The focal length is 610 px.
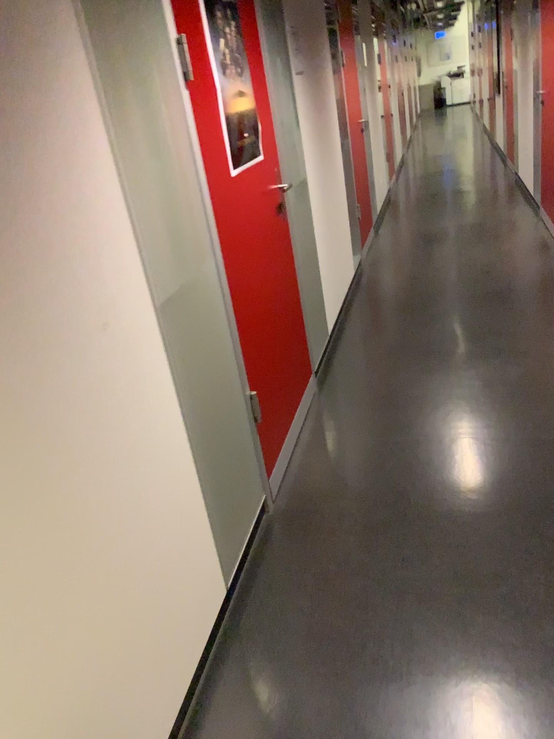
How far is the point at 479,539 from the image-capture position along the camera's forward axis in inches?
79.5

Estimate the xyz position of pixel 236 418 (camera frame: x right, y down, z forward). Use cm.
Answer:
(-14, 20, 213)

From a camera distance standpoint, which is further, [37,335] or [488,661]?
[488,661]

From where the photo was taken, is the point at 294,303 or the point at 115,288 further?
the point at 294,303

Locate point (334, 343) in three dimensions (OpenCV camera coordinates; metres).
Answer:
(0.36, -0.11, 3.76)

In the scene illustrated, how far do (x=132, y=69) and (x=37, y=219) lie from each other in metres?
0.60

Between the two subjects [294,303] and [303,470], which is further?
[294,303]

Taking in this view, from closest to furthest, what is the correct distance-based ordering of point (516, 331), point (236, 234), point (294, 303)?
point (236, 234) < point (294, 303) < point (516, 331)

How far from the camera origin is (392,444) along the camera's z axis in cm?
263

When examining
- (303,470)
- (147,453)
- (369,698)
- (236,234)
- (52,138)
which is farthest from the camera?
(303,470)

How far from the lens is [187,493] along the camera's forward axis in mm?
1657

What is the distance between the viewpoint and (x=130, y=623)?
4.39 feet

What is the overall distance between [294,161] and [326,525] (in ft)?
5.87

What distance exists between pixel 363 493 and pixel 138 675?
119cm

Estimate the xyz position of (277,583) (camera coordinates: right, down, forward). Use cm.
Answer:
(0, 72, 199)

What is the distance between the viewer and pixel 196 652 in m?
1.67

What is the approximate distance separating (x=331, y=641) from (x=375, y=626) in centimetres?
13

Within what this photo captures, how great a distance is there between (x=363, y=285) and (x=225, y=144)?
9.31 ft

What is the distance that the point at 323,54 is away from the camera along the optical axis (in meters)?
4.02

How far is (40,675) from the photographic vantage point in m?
1.05

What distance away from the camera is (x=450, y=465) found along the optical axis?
95.7 inches

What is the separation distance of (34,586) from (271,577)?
1.10 m

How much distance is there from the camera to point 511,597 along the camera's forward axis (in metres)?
1.79
